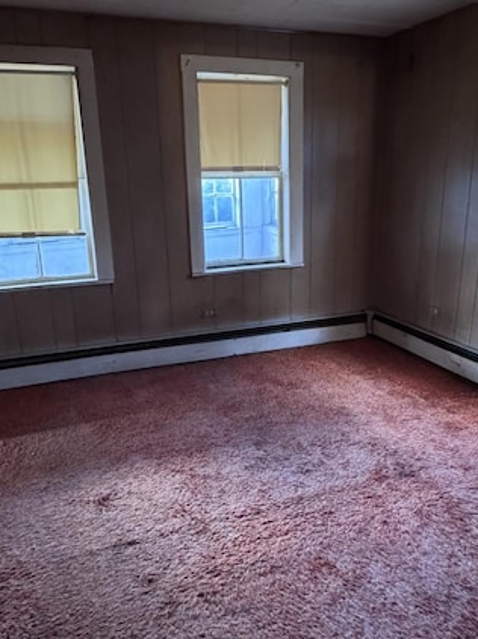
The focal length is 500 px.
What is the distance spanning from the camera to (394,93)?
3.93 m

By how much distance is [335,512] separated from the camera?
87.1 inches

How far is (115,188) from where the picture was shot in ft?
11.4

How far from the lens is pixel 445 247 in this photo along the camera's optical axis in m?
3.62

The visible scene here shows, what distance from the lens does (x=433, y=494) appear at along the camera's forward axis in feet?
7.64

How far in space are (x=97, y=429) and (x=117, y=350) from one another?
0.92 meters

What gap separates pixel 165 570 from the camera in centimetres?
189

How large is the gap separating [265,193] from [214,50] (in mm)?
1055

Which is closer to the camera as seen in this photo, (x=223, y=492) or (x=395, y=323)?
(x=223, y=492)

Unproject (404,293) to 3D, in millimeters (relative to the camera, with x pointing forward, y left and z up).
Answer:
(4070, -1336, 209)

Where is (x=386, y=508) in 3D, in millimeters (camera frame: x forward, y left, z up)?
(2238, -657, -843)

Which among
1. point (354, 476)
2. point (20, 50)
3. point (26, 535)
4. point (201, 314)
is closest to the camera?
point (26, 535)

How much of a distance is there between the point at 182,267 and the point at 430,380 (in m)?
1.98

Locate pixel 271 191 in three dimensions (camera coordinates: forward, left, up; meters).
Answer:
(3.96, -0.25, 1.00)

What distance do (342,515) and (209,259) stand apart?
2.27m

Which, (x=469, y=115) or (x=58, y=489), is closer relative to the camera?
(x=58, y=489)

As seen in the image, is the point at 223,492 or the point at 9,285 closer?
the point at 223,492

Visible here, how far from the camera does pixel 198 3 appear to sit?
308 cm

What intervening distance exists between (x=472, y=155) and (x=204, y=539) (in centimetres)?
288

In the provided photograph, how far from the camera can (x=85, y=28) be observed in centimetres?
322

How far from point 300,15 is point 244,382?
2.51 metres

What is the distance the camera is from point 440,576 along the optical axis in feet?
6.09

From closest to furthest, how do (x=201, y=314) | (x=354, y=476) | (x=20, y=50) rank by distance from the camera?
(x=354, y=476) → (x=20, y=50) → (x=201, y=314)
